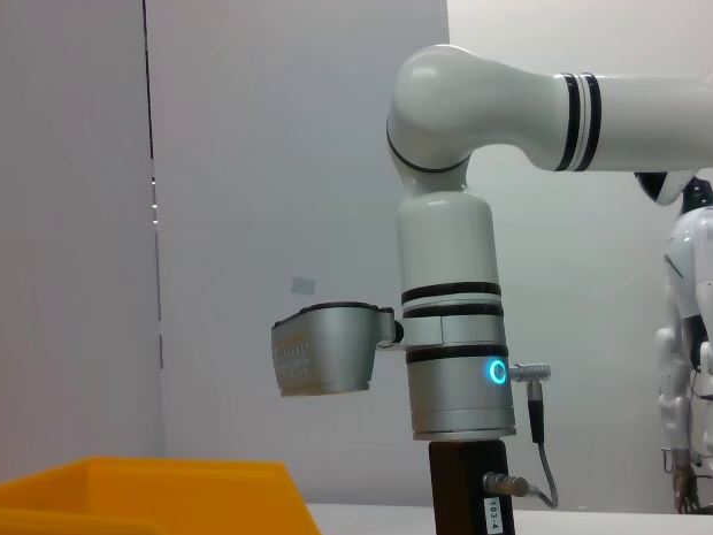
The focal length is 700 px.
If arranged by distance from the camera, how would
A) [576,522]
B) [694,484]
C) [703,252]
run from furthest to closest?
[694,484]
[703,252]
[576,522]

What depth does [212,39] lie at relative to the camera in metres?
0.890

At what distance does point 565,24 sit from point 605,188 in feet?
2.043

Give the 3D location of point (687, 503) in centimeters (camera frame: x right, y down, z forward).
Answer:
(102.7, 73.4, 220.6)

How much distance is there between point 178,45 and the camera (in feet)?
2.946

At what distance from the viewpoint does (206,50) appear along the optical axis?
0.891 m

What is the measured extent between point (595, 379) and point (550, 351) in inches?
6.71

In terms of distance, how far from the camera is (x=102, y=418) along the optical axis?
75.0 cm

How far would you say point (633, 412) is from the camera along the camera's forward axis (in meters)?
2.381

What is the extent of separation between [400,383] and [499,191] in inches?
70.50

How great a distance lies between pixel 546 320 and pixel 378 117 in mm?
1760

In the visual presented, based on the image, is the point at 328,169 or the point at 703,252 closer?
the point at 328,169

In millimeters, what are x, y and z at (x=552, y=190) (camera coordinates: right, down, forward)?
(686, -270, 2470)

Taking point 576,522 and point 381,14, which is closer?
point 576,522

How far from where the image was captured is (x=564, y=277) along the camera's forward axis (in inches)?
96.32

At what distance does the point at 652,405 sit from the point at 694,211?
784 millimetres

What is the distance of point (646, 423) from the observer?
2.371m

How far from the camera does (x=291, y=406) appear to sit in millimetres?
851

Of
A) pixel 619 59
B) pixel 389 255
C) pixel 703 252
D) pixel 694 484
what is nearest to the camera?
pixel 389 255

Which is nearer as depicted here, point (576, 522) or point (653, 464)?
point (576, 522)

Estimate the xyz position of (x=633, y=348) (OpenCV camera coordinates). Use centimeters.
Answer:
(93.4, 27.3, 239.4)

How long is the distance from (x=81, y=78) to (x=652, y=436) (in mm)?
2197

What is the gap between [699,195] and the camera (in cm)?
193.8
